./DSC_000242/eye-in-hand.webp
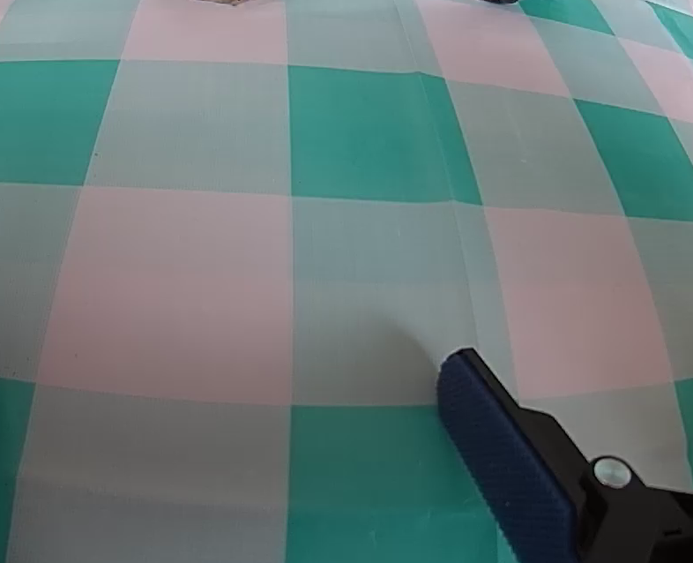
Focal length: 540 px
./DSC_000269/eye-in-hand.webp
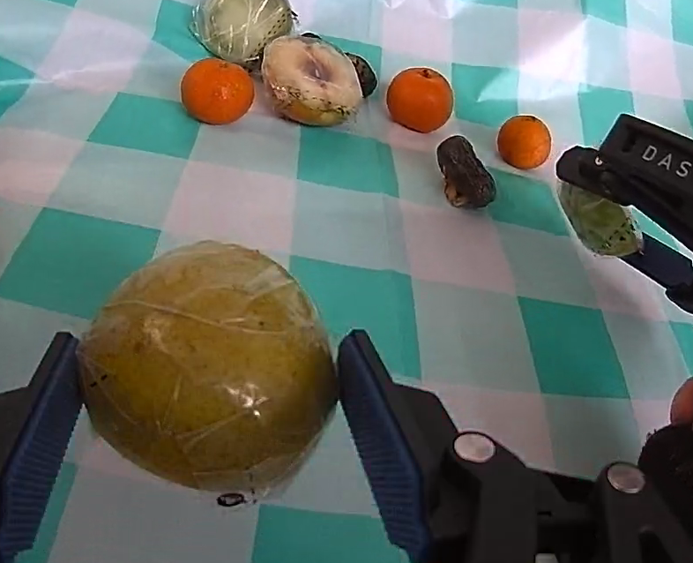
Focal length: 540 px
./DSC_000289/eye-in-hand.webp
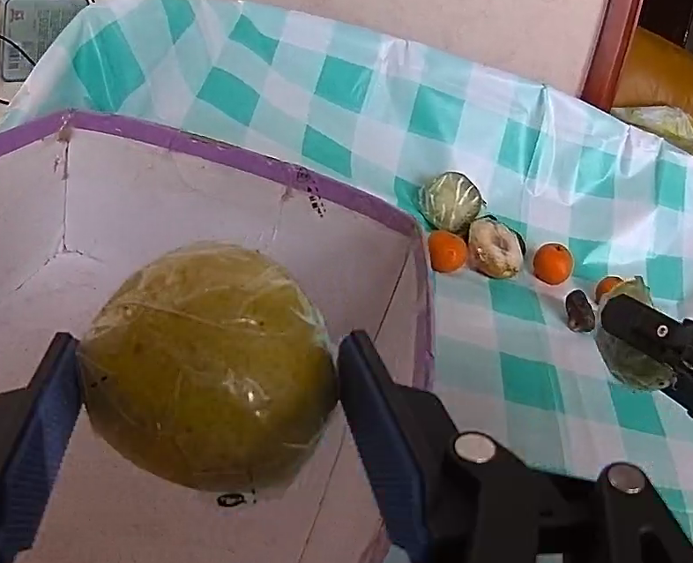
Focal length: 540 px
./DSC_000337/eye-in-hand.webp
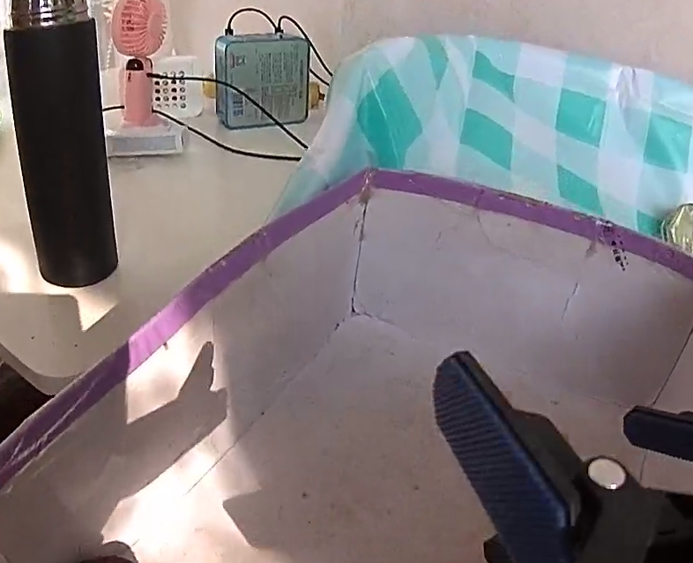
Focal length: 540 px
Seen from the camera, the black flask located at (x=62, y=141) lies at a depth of 12.5 inches.
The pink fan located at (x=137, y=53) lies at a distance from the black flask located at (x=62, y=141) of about 14.6 inches.
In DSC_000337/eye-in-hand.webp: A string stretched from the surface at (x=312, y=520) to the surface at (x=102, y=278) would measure 9.6 inches.
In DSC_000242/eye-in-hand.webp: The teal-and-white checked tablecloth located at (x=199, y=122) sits 5.9 inches from the camera.
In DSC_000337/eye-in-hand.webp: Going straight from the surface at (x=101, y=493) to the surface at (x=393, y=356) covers 8.6 inches.
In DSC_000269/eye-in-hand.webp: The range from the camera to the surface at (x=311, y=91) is 11.6 inches.
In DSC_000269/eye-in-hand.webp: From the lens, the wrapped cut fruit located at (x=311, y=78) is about 11.8 inches away.
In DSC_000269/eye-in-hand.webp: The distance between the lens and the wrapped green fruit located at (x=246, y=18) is 12.8 inches.
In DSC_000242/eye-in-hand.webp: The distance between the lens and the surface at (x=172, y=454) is 4.2 inches.
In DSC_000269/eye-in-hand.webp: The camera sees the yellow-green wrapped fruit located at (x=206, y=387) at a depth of 3.9 inches.
